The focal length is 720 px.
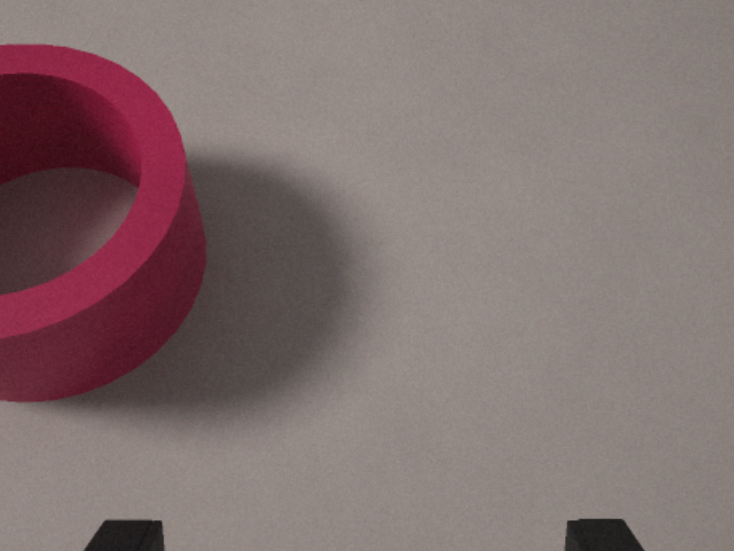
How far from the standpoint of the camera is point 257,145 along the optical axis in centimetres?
27.3

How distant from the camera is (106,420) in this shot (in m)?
0.221

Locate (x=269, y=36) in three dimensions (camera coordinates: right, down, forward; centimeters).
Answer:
(-4.1, -10.0, 30.0)

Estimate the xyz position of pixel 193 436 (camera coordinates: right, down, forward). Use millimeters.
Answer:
(-53, 49, 220)

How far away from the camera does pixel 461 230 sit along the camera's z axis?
26.2cm

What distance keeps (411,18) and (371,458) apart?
19.1 cm

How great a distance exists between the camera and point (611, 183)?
0.907ft

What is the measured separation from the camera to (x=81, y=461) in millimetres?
215

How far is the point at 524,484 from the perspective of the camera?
220 mm

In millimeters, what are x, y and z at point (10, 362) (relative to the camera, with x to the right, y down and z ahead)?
(-95, 23, 193)

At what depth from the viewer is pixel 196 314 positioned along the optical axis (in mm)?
239

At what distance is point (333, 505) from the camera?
21.4 cm

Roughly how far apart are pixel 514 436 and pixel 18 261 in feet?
0.571

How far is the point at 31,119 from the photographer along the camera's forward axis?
0.238m
